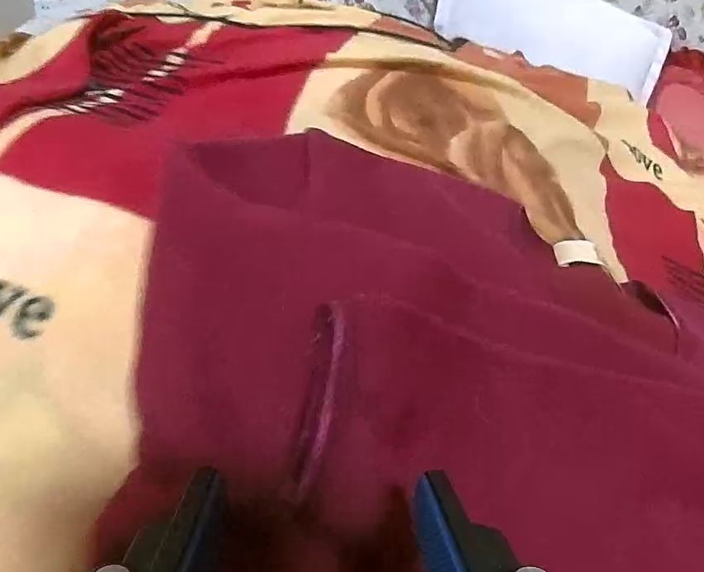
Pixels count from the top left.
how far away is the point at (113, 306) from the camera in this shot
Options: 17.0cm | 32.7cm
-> 17.0cm
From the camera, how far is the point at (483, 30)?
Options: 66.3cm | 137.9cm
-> 66.3cm
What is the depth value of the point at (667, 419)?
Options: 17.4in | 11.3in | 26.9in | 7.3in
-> 7.3in
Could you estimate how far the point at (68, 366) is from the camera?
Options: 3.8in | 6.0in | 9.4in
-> 6.0in
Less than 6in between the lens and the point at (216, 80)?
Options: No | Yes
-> No
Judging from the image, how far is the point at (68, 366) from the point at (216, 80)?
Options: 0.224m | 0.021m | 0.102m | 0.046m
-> 0.224m
